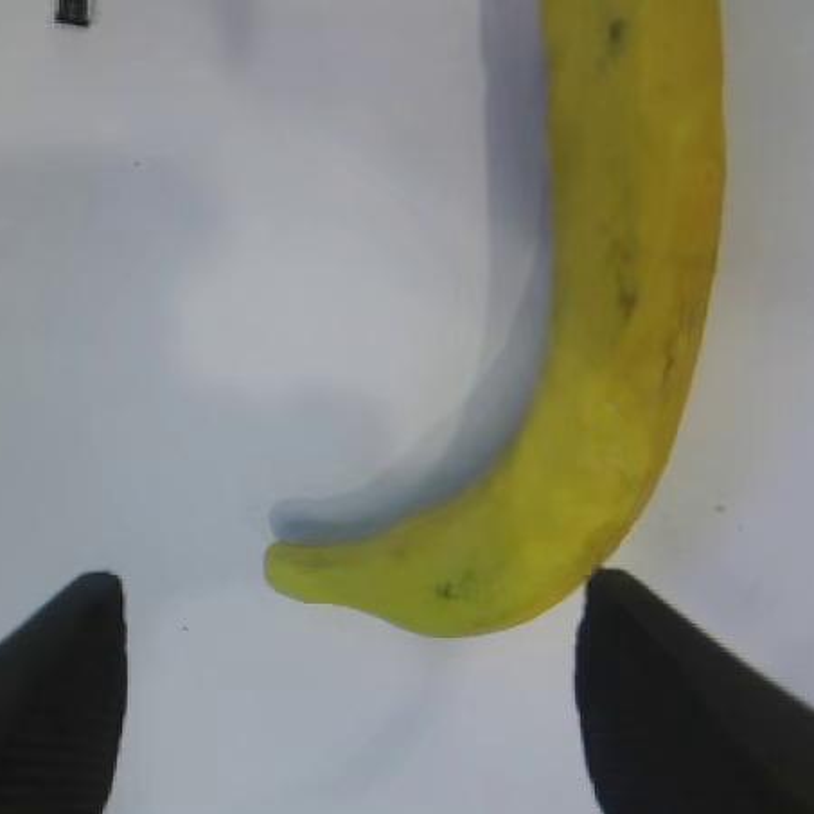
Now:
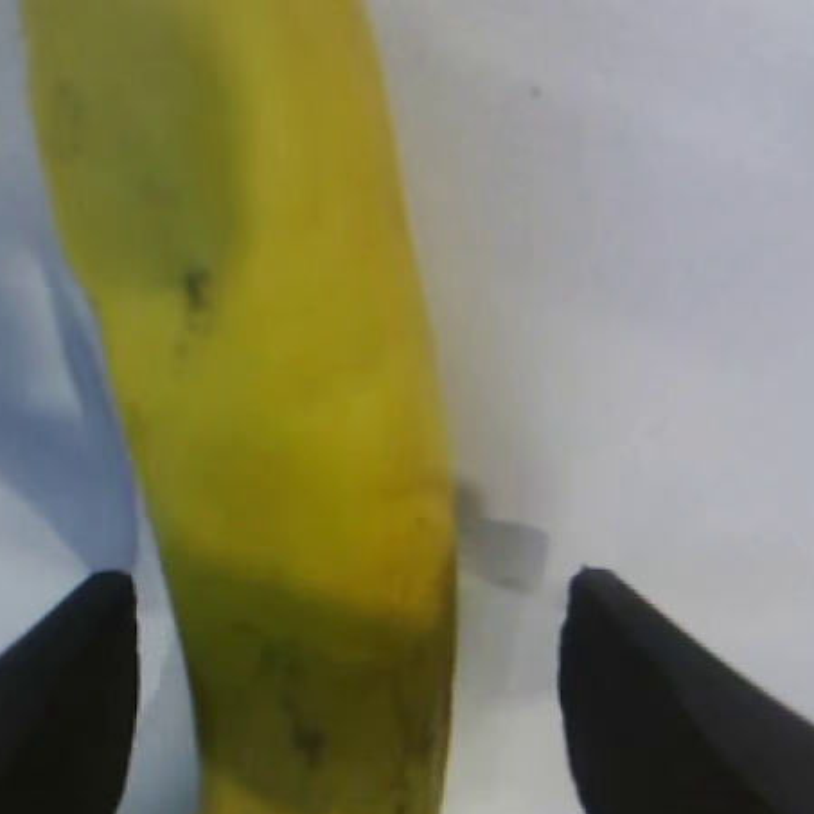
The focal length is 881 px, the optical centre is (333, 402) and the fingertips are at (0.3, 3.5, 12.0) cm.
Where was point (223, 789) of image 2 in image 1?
[564, 353]
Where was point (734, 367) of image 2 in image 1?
out of view
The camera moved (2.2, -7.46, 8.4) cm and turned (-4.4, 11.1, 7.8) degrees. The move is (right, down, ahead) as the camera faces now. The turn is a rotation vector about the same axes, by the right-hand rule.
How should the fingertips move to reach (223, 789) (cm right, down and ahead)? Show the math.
Same point in image 1: (564, 353)
Lens distortion: small
With the camera's turn undone = (564, 353) rotated by (4.4, -11.1, -7.8) degrees = (377, 268)
Parallax in y = 268 - 789 = -521 px
Pixels from centre = 268 - 402 = -134 px
Depth = (focal length * move down - pixels from centre * move ahead) / parallax = (881 * (-7.46) - (-134) * 8.4) / (-521) = (-6572.26 - (-1125.6)) / (-521) = -5446.66 / (-521) = 10.5 cm
Right of the camera = (x - centre x) * depth / focal length = (223 - 333) * 10.5 / 881 = -1.3 cm
Down from the camera = (y - centre y) * depth / focal length = (789 - 402) * 10.5 / 881 = 4.6 cm
From the fingertips = (right, down, depth) - fingertips = (-1.3, 4.6, 10.5) - (0.3, 3.5, 12.0) = (-1.6, 1.1, -1.5) cm
Would the fingertips close on that exact spot? yes
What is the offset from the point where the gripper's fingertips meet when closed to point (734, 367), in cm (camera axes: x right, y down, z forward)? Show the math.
Same point in image 1: out of view, so can't triangulate
Estimated depth ~ 11.8 cm
Right of the camera = (x - centre x) * depth / focal length = (734 - 333) * 11.8 / 881 = 5.4 cm
Down from the camera = (y - centre y) * depth / focal length = (367 - 402) * 11.8 / 881 = -0.5 cm
From the fingertips = (right, down, depth) - fingertips = (5.4, -0.5, 11.8) - (0.3, 3.5, 12.0) = (5.1, -4.0, -0.2) cm
Would the fingertips close on that exact spot? no
